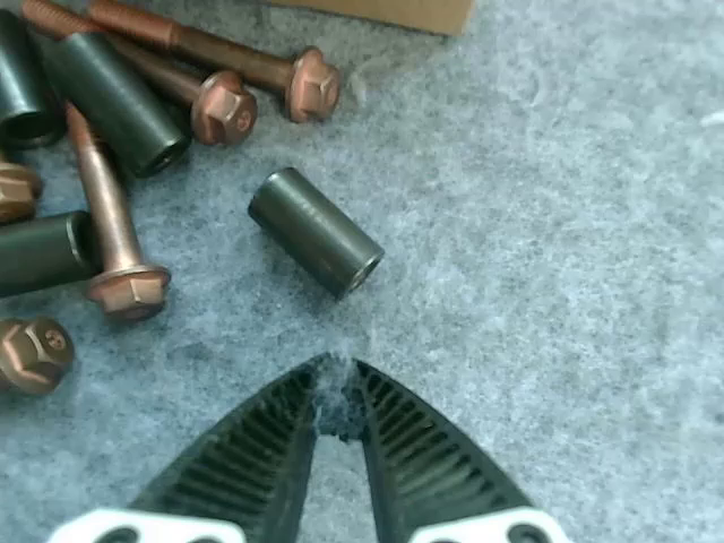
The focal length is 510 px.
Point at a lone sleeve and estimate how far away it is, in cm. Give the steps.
Location: (313, 233)
Edge pixels: (262, 183), (364, 278)
Apparent size = √((364 − 262)² + (278 − 183)²) = 139 px
Real size ≈ 3.5 cm
Depth = focal length × real size ÷ apparent size = 510 × 3.5 ÷ 139 = 12.8 cm
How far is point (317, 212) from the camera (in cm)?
12.8
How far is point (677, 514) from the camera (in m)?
0.135
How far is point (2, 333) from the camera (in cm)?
12.1
